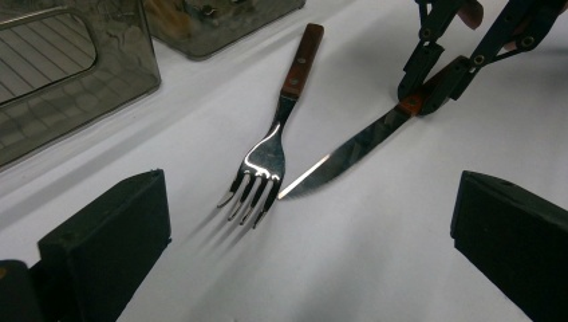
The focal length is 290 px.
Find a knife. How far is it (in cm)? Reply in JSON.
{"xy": [351, 150], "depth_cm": 17.9}
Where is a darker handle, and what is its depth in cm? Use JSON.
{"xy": [296, 77], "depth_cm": 20.4}
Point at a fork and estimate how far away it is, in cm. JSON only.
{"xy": [261, 168], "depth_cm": 16.2}
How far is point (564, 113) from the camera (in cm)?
23.2
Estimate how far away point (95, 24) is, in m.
0.14
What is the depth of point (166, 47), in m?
0.22
